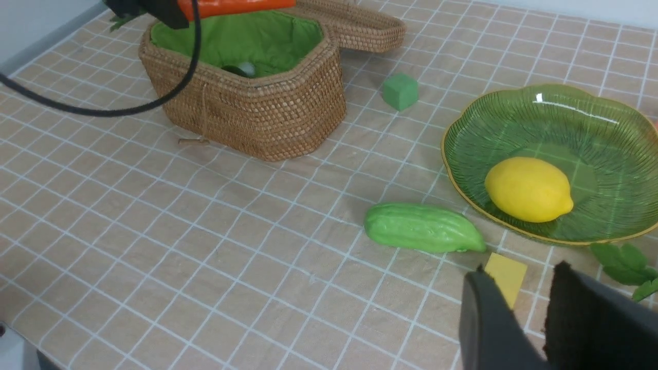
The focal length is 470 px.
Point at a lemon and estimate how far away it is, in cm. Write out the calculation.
Location: (526, 184)
Edges: (529, 157), (529, 221)
Size in the image = 221 − 157 = 64 px
Actual size ≈ 6.9 cm
Depth = focal length × actual size / size in the image = 470 × 6.9 / 64 = 50.7 cm
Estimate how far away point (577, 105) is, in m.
0.595
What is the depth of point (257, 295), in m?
0.501
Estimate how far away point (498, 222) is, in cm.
49.5
